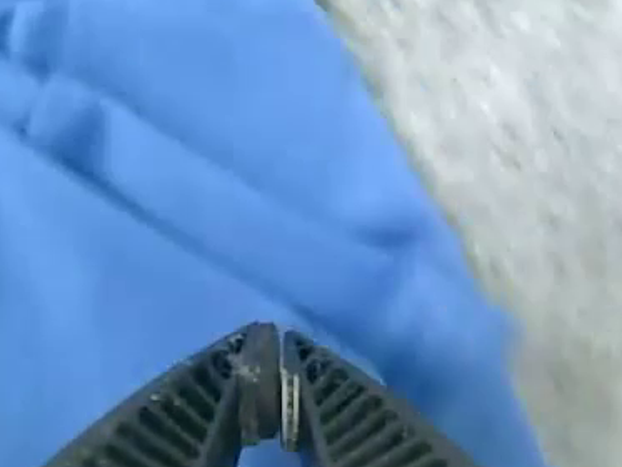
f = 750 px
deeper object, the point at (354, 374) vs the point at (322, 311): The point at (322, 311)
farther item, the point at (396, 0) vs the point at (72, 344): The point at (396, 0)
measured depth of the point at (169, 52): 15 cm
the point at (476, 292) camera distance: 17 cm
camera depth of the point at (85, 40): 15 cm
